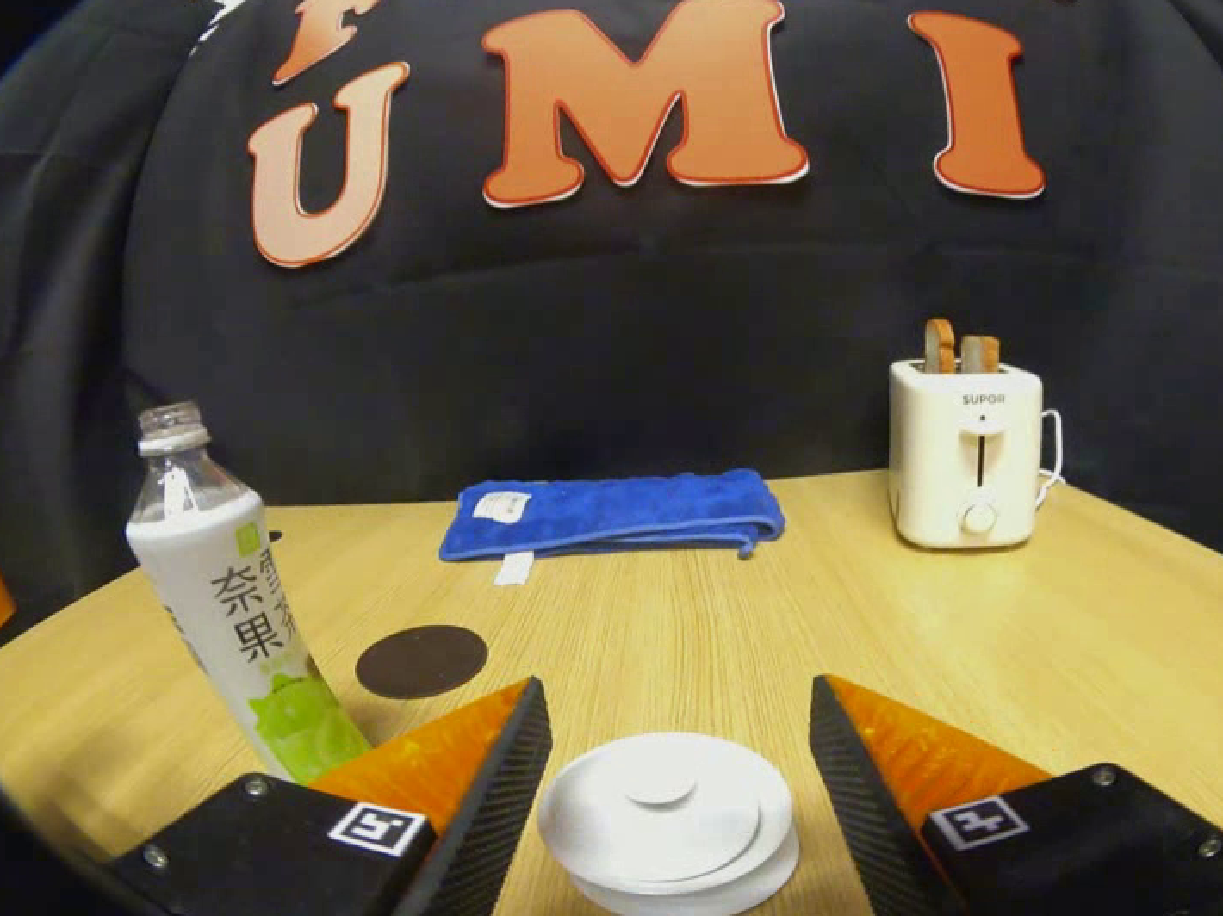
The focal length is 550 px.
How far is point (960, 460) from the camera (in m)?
0.415
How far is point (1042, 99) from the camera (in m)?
0.461
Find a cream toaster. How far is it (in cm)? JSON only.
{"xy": [968, 451], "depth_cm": 41.0}
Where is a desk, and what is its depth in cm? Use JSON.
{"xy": [1115, 641], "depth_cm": 24.6}
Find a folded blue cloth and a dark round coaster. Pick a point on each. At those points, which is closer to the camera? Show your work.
Folded blue cloth: at (612, 513), depth ≈ 55.7 cm
Dark round coaster: at (421, 660), depth ≈ 32.7 cm
Comparison: 32.7 < 55.7
Answer: dark round coaster
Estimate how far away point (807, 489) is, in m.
0.662
